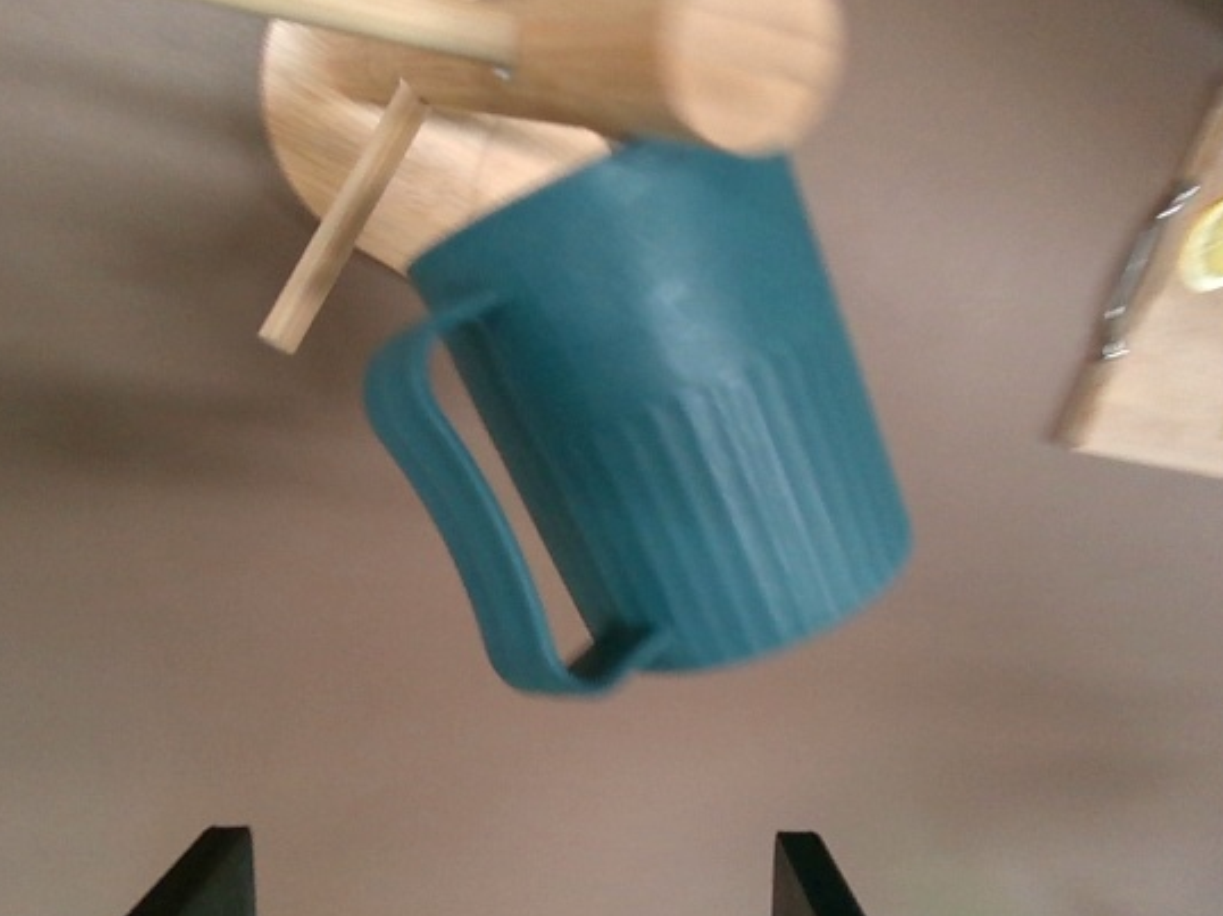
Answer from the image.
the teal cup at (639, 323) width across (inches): 3.5
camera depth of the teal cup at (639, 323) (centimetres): 15.3
